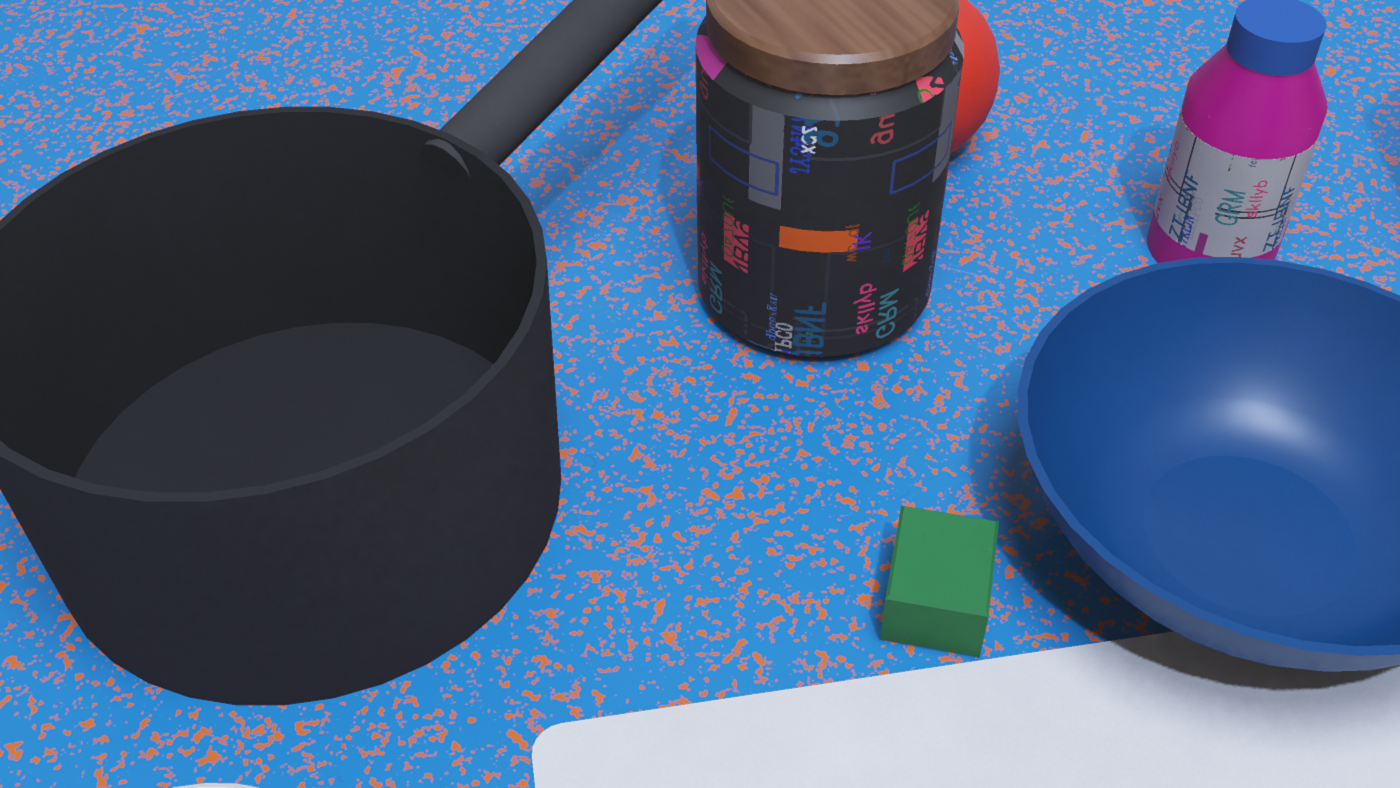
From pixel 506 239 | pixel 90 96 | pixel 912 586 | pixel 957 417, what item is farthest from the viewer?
pixel 90 96

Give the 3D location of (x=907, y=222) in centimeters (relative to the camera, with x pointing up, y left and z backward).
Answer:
(5.8, -7.0, -50.2)

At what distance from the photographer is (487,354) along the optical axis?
53.4 centimetres

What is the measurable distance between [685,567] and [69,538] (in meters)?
0.181

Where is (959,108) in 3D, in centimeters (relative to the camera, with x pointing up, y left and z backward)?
(11.1, -10.1, -58.2)

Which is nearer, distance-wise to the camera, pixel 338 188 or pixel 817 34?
pixel 817 34

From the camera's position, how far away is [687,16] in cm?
70.5

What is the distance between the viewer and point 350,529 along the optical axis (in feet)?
1.288

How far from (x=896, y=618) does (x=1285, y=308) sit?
17.6cm

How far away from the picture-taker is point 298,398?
52.3cm

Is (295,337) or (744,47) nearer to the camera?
(744,47)

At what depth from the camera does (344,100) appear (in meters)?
0.658

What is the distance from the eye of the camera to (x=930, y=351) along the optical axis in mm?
544

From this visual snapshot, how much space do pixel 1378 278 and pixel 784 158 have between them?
25.3cm

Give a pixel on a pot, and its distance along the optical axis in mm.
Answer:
(289, 365), 535 mm

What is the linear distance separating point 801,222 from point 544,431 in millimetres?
112

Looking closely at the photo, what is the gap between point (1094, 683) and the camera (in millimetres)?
442

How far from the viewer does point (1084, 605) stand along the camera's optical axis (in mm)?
464

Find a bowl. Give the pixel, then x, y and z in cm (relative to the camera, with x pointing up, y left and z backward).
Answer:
[1230, 453], at (-2.0, -17.7, -50.0)
